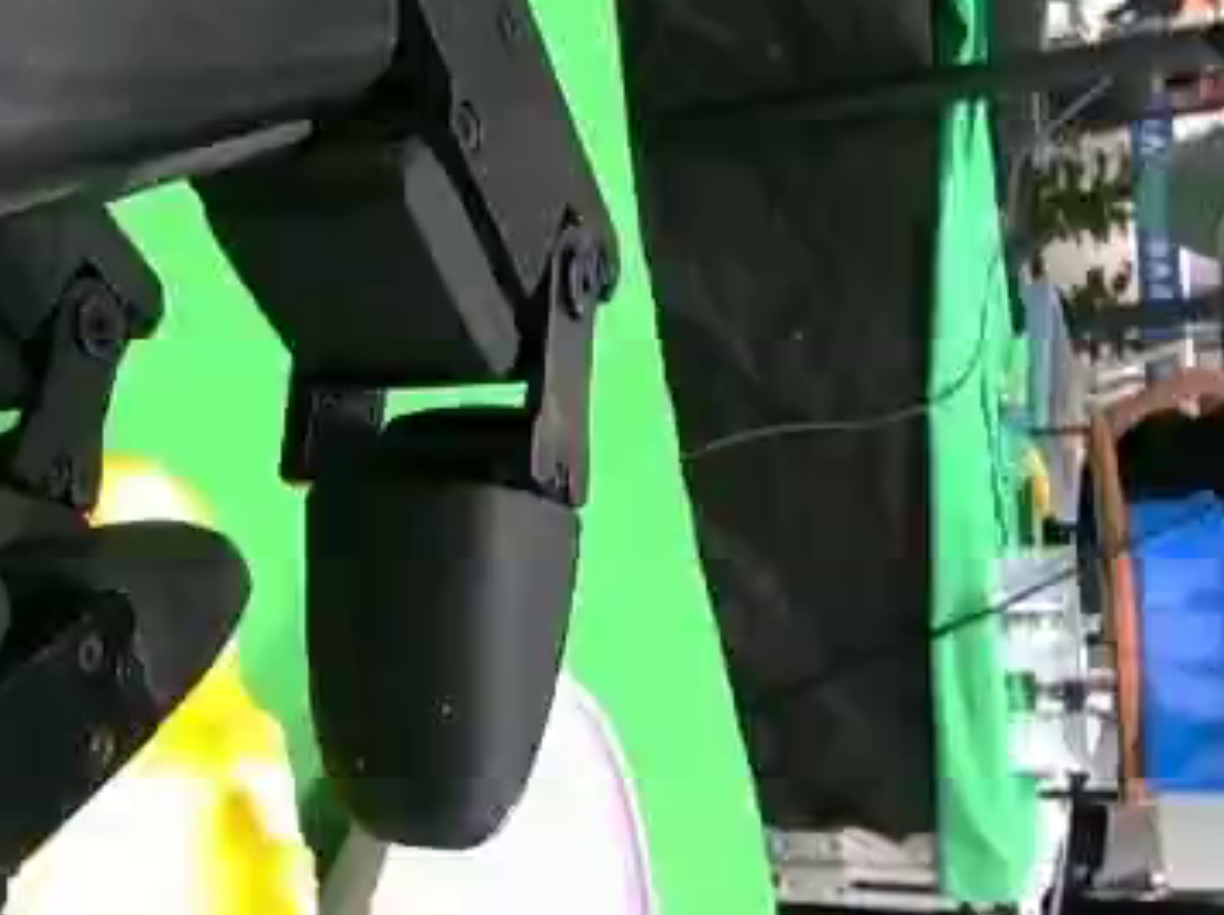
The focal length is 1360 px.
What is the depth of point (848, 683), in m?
1.088
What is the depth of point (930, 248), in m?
0.925
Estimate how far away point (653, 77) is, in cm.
95.0
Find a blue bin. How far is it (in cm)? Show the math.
Location: (1184, 536)
Opposite edges: (1183, 499), (1196, 794)
Apparent size = sqrt((1196 - 1183)**2 + (794 - 499)**2) = 295 px
True size ~ 24.7 cm
Depth = focal length * true size / apparent size = 1360 * 24.7 / 295 = 113.9 cm
